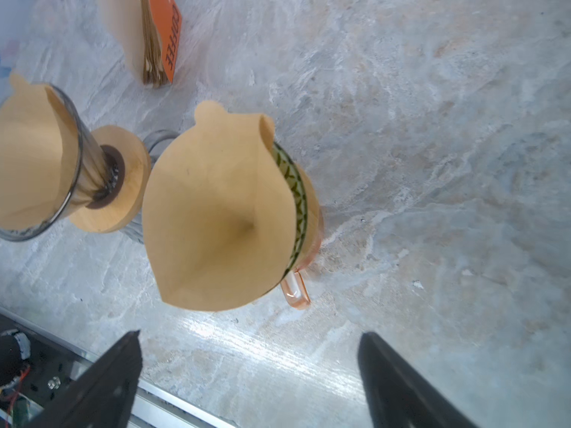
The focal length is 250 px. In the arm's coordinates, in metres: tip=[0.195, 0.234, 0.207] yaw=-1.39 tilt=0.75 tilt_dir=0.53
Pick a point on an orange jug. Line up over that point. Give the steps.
Orange jug: pixel (295, 292)
Spot straight below the gripper: (293, 300)
Offset right in the picture ≈ 0.002 m
Offset up in the picture ≈ 0.006 m
Picture right, in the arm's axes = (cos(yaw), sin(yaw)) = (cos(-1.39), sin(-1.39)) = (0.180, -0.984)
Picture up, in the arm's axes = (-sin(yaw), cos(yaw)) = (0.984, 0.180)
Move = offset right · picture right + offset up · picture up = 0.002 · (0.180, -0.984) + 0.006 · (0.984, 0.180) = (0.006, -0.001) m
New position = tip + move = (0.195, 0.234) + (0.006, -0.001) = (0.201, 0.233) m
Length of the move = √(0.006² + (-0.001)²) = 0.006 m
Lined up before the move (within 0.02 m)? 0.006 < 0.02, so yes
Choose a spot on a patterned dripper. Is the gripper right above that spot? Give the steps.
Patterned dripper: pixel (298, 194)
Spot straight below the gripper: (293, 300)
Offset right in the picture ≈ 0.018 m
Offset up in the picture ≈ 0.059 m
Picture right, in the arm's axes = (cos(yaw), sin(yaw)) = (cos(-1.39), sin(-1.39)) = (0.180, -0.984)
Picture up, in the arm's axes = (-sin(yaw), cos(yaw)) = (0.984, 0.180)
Move = offset right · picture right + offset up · picture up = 0.018 · (0.180, -0.984) + 0.059 · (0.984, 0.180) = (0.061, -0.007) m
New position = tip + move = (0.195, 0.234) + (0.061, -0.007) = (0.256, 0.227) m
Length of the move = √(0.061² + (-0.007)²) = 0.061 m
Lined up (within 0.02 m)? 0.061 ≥ 0.02, so no
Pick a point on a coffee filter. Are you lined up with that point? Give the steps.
Coffee filter: pixel (217, 206)
Spot straight below the gripper: (293, 300)
Offset right in the picture ≈ -0.041 m
Offset up in the picture ≈ 0.063 m
Picture right, in the arm's axes = (cos(yaw), sin(yaw)) = (cos(-1.39), sin(-1.39)) = (0.180, -0.984)
Picture up, in the arm's axes = (-sin(yaw), cos(yaw)) = (0.984, 0.180)
Move = offset right · picture right + offset up · picture up = -0.041 · (0.180, -0.984) + 0.063 · (0.984, 0.180) = (0.055, 0.052) m
New position = tip + move = (0.195, 0.234) + (0.055, 0.052) = (0.250, 0.286) m
Length of the move = √(0.055² + 0.052²) = 0.076 m
Lined up (within 0.02 m)? 0.076 ≥ 0.02, so no
